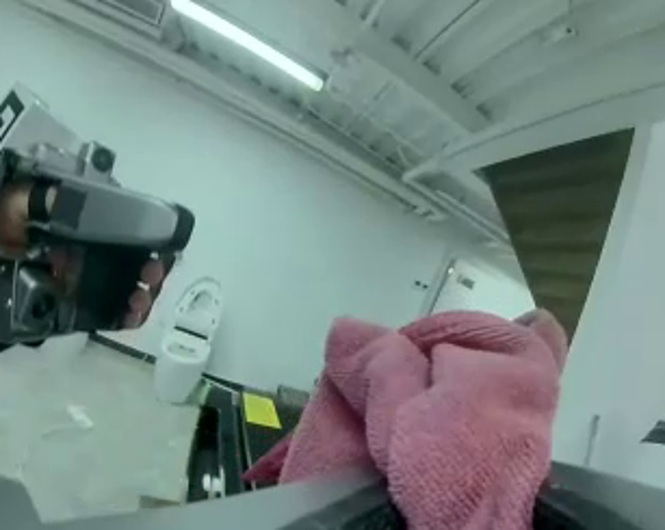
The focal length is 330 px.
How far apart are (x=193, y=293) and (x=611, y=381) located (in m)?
3.216

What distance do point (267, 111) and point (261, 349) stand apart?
2.265 m

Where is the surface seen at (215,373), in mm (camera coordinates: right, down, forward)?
(-1211, 1045, 3338)

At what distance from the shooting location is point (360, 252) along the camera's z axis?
360.3 cm

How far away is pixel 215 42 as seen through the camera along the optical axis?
2.910 m

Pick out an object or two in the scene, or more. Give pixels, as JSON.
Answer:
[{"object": "cloth", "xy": [442, 418]}, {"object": "fridge", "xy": [239, 427]}]

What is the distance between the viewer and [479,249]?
3906mm

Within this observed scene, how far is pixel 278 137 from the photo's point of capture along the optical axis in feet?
10.943

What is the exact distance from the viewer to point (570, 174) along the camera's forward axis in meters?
1.748

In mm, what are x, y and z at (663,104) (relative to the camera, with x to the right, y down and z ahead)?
(1313, -756, 838)

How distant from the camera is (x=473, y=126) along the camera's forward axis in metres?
2.025

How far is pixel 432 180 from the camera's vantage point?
120.66 inches

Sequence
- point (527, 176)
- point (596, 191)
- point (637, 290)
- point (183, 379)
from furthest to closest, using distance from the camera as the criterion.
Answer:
point (183, 379)
point (527, 176)
point (596, 191)
point (637, 290)

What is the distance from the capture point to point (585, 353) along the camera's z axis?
36.98 inches

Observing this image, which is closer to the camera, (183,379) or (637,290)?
(637,290)

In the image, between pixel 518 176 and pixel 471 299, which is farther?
pixel 471 299

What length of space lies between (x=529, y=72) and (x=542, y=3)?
0.466 m

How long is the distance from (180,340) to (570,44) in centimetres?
347.7
